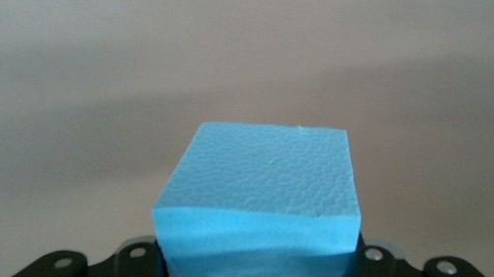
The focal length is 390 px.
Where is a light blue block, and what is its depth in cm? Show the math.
Position in the image: (258, 211)
Opposite edges: (154, 222), (359, 222)
Span in the image = 359 - 154 = 205 px
Actual span ~ 5.7 cm
Distance from the camera = focal length * actual span / span in the image = 390 * 5.7 / 205 = 10.8 cm
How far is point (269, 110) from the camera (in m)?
0.383
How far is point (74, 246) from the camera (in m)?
0.407
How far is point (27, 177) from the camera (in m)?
0.385
